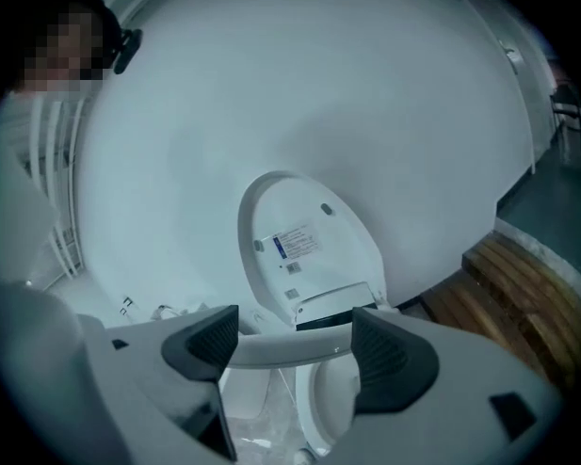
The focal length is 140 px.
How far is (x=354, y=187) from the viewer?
1.487 feet

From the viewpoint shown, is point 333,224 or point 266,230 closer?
point 333,224

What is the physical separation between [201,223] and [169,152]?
0.348 metres

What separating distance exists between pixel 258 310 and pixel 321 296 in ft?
1.447

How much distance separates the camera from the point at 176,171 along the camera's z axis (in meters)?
0.489

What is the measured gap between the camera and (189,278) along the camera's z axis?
729mm

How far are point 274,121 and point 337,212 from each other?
1.162 feet

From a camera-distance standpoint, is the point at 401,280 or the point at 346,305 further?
the point at 401,280

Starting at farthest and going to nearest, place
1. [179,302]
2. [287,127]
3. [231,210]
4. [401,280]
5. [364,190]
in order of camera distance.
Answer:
[179,302], [401,280], [231,210], [364,190], [287,127]

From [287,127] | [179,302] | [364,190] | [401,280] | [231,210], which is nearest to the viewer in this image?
[287,127]

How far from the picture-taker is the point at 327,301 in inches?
19.43

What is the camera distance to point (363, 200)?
0.466 meters

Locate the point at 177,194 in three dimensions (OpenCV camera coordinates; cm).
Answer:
(-50.4, -17.4, 52.9)

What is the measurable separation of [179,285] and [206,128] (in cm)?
94.0

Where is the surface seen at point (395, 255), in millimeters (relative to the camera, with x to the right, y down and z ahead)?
(467, 100, 546)

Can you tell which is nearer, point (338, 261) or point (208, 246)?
point (338, 261)

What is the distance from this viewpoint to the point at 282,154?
0.434m

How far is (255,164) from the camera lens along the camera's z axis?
0.454 meters

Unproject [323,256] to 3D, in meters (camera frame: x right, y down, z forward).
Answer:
(0.107, 0.078, 0.451)

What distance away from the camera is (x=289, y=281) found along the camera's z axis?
0.501 meters

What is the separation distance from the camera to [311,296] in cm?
49.4

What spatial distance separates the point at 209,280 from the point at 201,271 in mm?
69

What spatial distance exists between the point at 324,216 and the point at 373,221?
225mm
